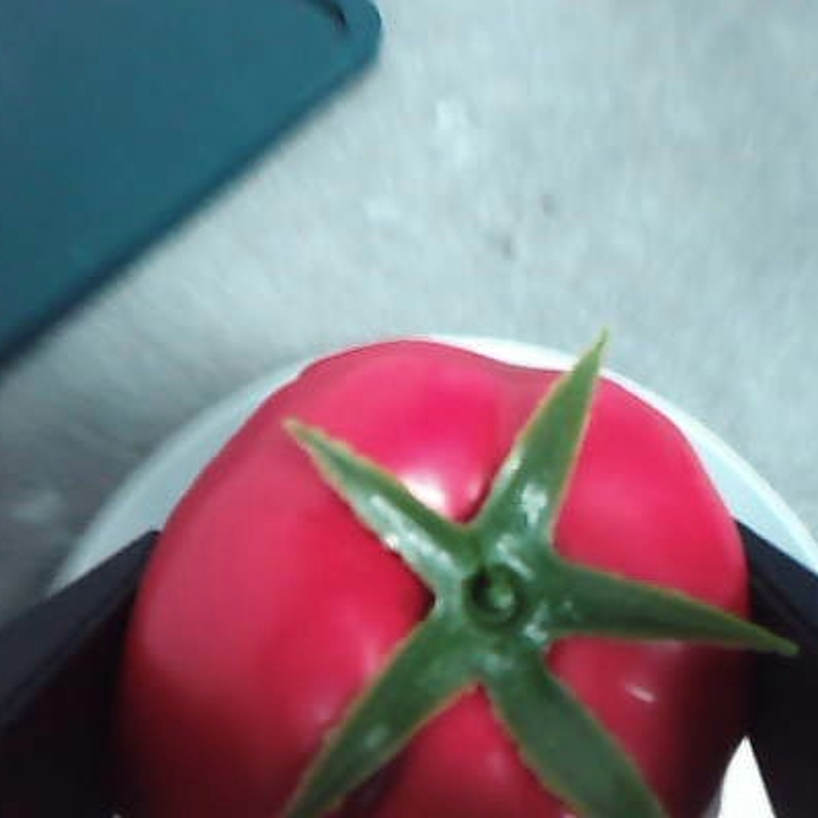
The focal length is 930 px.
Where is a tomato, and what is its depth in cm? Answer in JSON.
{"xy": [425, 648], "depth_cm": 9.0}
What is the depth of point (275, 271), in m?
0.27
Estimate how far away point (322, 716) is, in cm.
8.7
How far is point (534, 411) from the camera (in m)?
0.11
